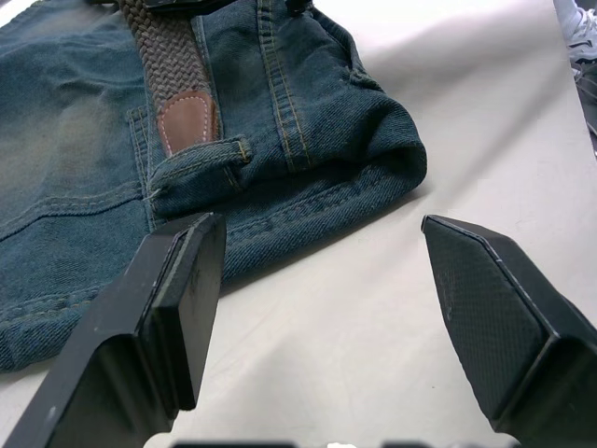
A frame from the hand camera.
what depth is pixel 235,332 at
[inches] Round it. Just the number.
5
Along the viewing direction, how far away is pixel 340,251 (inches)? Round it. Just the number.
6
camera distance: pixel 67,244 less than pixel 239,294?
No
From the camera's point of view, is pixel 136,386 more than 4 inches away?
No
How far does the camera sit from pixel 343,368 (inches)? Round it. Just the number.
5
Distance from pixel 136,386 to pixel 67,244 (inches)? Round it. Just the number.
6
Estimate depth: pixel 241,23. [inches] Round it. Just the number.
8
